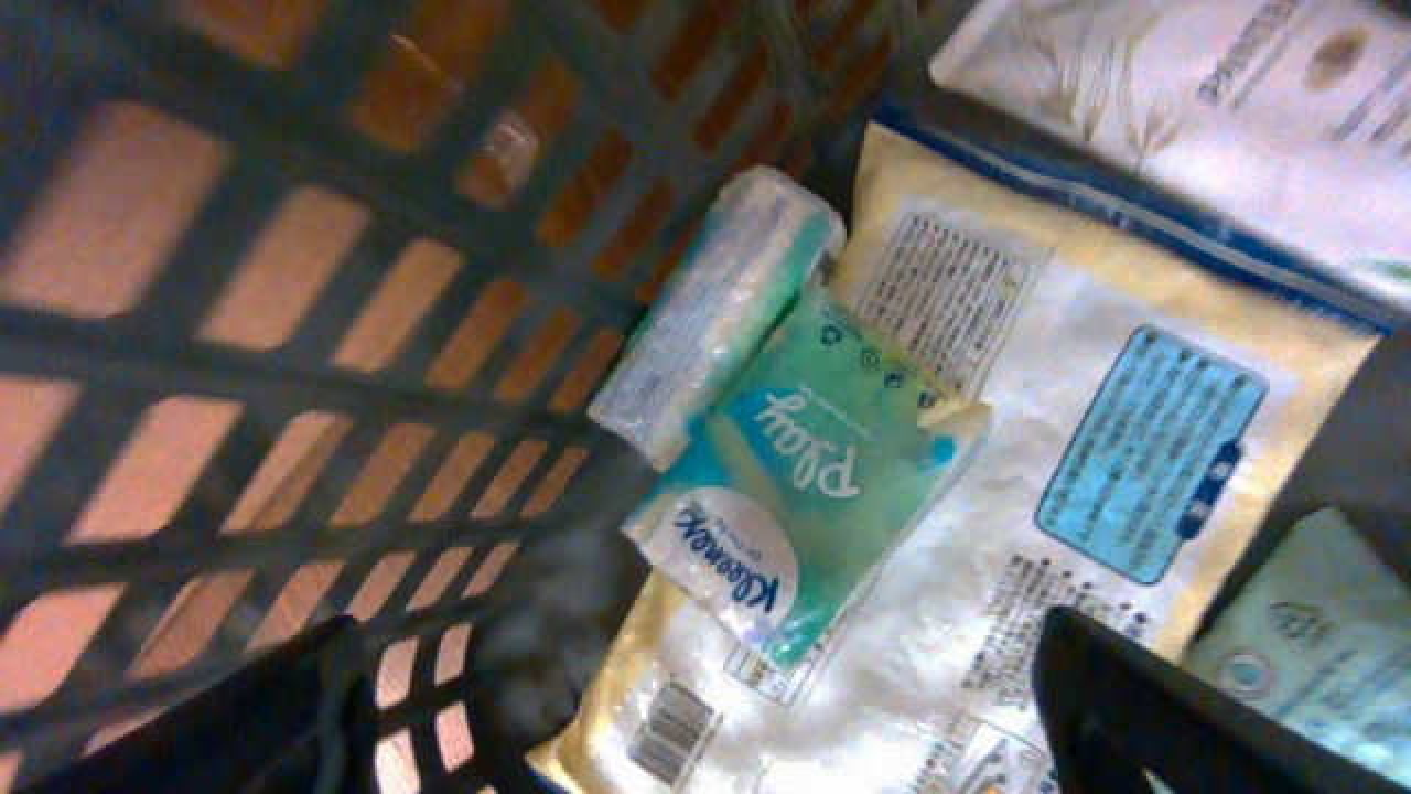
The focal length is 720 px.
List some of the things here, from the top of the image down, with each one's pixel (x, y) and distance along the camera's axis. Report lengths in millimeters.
white plastic package: [1288, 120], 164 mm
white plastic package: [763, 234], 169 mm
dark plastic basket: [311, 309], 107 mm
white plastic package: [1149, 409], 172 mm
green tissue packet: [832, 444], 160 mm
white plastic package: [1317, 640], 162 mm

